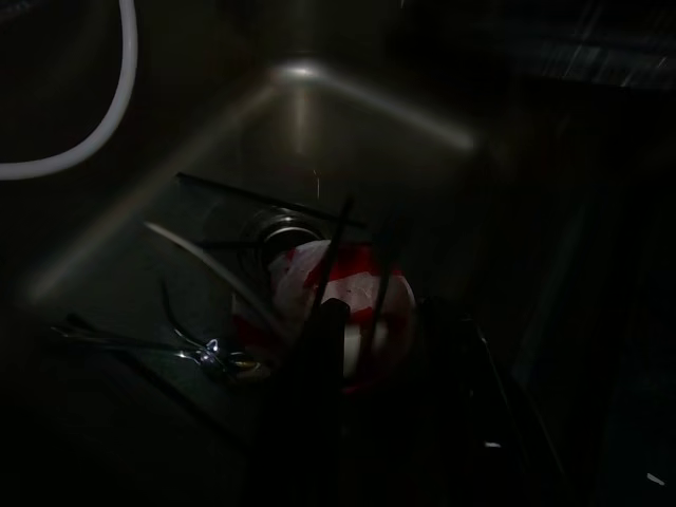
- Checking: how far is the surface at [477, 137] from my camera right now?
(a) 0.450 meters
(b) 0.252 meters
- (a)
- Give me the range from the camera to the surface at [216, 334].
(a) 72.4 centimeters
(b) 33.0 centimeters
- (b)
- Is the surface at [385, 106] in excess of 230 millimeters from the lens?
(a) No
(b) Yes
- (b)
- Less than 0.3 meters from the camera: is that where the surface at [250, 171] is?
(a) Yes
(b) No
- (b)
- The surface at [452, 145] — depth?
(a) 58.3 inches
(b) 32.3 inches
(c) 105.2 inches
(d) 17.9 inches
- (d)
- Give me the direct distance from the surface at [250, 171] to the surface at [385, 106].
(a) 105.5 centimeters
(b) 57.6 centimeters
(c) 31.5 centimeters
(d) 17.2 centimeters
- (d)
